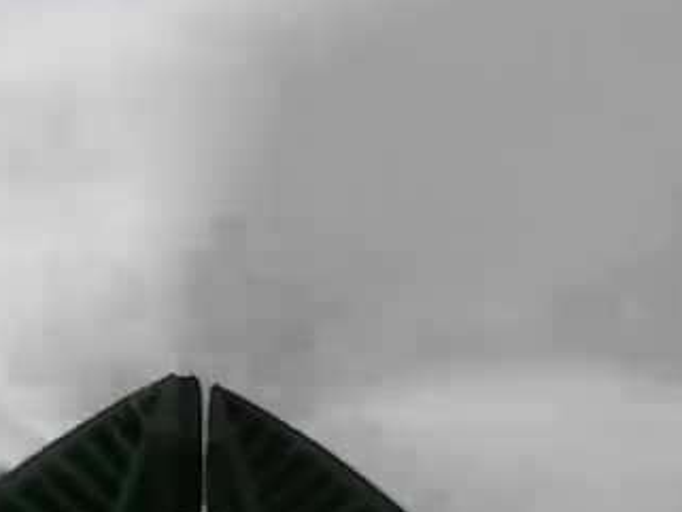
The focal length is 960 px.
Question: How much more distant than the spot at pixel [194, 113] is the spot at pixel [663, 417], in centimetres? Answer in a sentence.
Answer: From the camera, the spot at pixel [663, 417] is more distant than the spot at pixel [194, 113] by 4.0 centimetres.

Question: What's the distance to the spot at pixel [49, 52] from the camera position, in centimetres? Answer in a sentence.
Answer: From where the picture was taken, the spot at pixel [49, 52] is about 12.2 centimetres away.

Question: Can you see whether the spot at pixel [234, 383] or the spot at pixel [166, 462] is farther from the camera? Answer in a sentence.
Answer: Comparing the spot at pixel [166, 462] and the spot at pixel [234, 383], the more distant object is the spot at pixel [234, 383].

Question: In this picture, how far from the camera is the spot at pixel [287, 249], in centimetres? Answer in a sentence.
Answer: The camera is separated from the spot at pixel [287, 249] by 14.4 centimetres.

